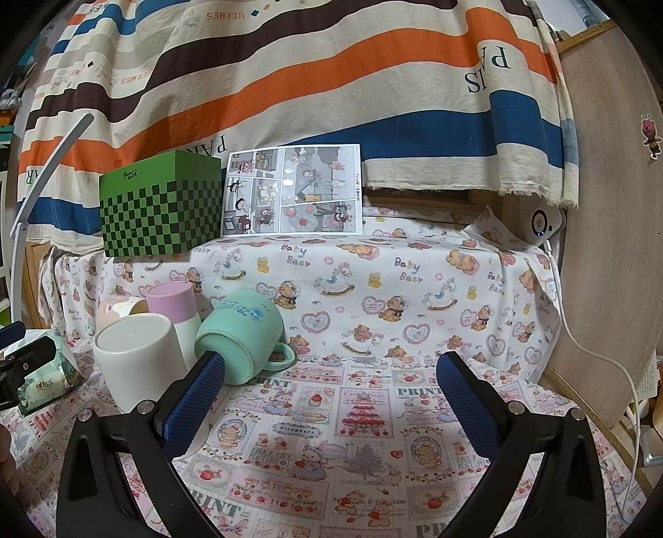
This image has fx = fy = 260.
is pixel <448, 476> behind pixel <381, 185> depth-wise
no
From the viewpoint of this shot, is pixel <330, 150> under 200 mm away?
no
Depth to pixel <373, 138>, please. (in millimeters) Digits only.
351
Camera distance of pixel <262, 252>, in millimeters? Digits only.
294
